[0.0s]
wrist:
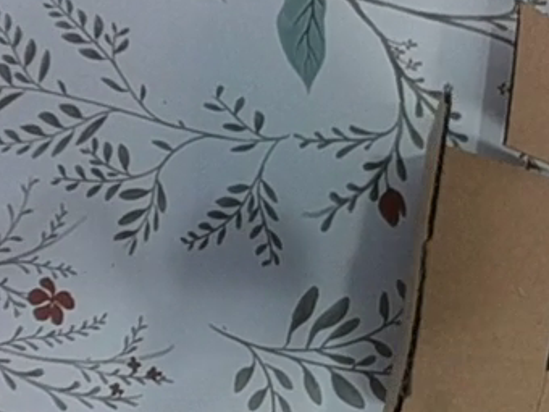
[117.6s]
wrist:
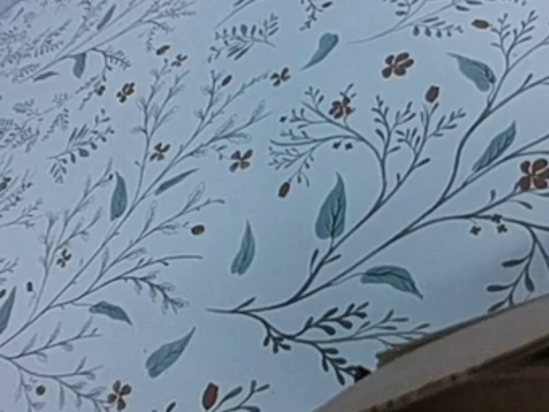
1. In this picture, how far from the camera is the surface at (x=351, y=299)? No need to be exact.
Around 0.22 m.
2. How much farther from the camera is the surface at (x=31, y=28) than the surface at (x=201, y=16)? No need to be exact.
Around 0.17 m.
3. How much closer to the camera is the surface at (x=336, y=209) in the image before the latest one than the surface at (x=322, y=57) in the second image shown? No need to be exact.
0.13 m.
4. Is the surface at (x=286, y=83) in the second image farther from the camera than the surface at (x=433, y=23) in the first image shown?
Yes.
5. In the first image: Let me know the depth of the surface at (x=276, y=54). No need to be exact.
Around 0.16 m.
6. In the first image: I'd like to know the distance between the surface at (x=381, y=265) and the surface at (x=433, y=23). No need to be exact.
Around 0.08 m.
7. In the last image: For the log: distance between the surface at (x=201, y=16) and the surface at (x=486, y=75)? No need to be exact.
Around 0.22 m.
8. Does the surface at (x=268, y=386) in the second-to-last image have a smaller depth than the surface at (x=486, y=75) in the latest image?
Yes.
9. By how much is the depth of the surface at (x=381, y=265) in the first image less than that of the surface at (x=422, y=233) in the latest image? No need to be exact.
0.06 m.
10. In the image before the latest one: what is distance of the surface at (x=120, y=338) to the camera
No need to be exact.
Around 0.16 m.
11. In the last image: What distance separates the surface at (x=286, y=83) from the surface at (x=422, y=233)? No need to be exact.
Around 0.13 m.
